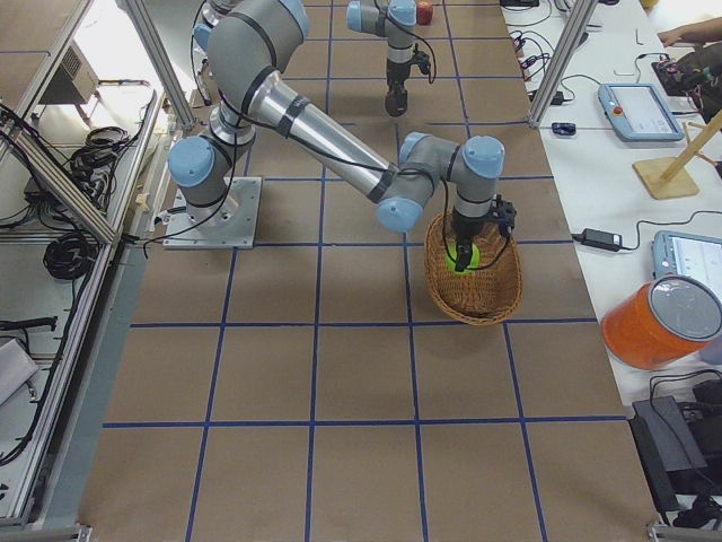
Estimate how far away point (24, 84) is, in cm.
149.5
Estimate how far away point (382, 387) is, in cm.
98.5
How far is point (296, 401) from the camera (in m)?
0.973
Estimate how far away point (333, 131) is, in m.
0.724
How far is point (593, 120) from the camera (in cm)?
153.5
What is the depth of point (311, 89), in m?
1.509
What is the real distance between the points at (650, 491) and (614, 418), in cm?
15.0
